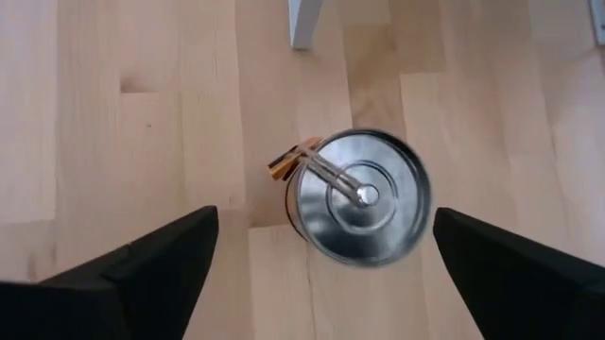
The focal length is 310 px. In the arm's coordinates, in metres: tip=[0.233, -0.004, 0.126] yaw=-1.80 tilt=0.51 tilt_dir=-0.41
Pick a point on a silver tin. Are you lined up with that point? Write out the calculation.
Silver tin: pixel (366, 236)
Where the gripper would land: (313, 218)
Gap right in the picture: about 0.027 m
Gap up in the picture: about -0.009 m
Picture right, in the arm's axes = (cos(yaw), sin(yaw)) = (cos(-1.80), sin(-1.80)) = (-0.227, -0.974)
Picture up, in the arm's axes = (-sin(yaw), cos(yaw)) = (0.974, -0.227)
Move = gap right * picture right + gap up * picture up = 0.027 * (-0.227, -0.974) + (-0.009) * (0.974, -0.227) = (-0.015, -0.024) m
Target = tip + move = (0.233, -0.004) + (-0.015, -0.024) = (0.218, -0.028) m
Length of the move = sqrt((-0.015)^2 + (-0.024)^2) = 0.028 m
Lined up (within 0.02 m)? 0.028 >= 0.02, so no
